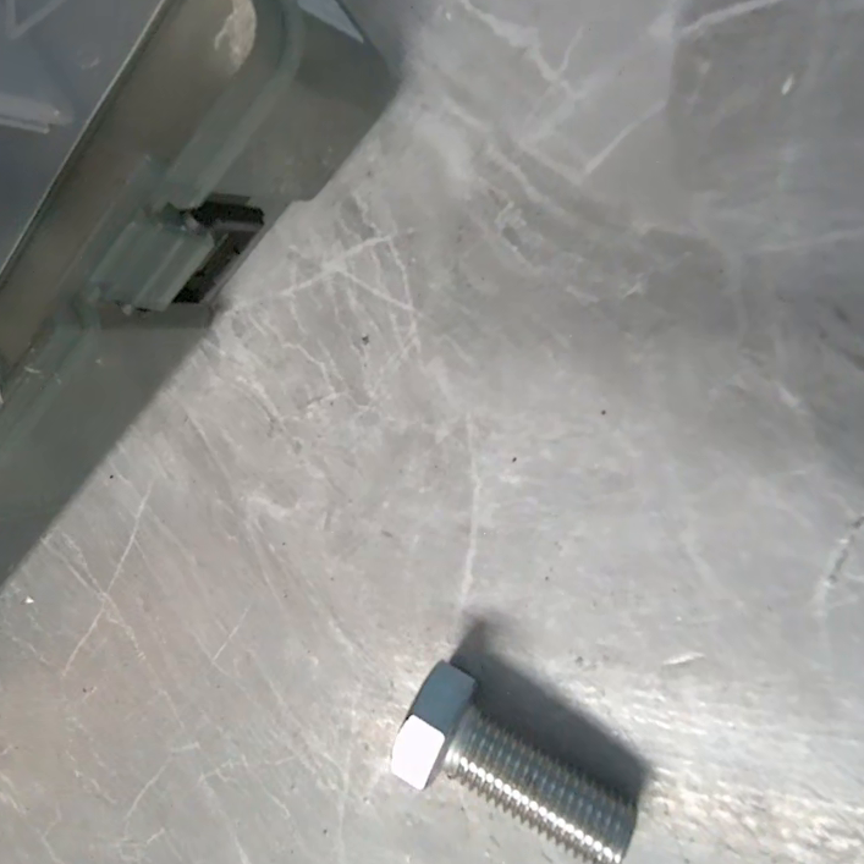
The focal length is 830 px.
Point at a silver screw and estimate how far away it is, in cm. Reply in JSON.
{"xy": [452, 737], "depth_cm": 17.0}
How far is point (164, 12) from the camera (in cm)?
19.8
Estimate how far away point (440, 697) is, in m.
0.17
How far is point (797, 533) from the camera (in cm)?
15.0
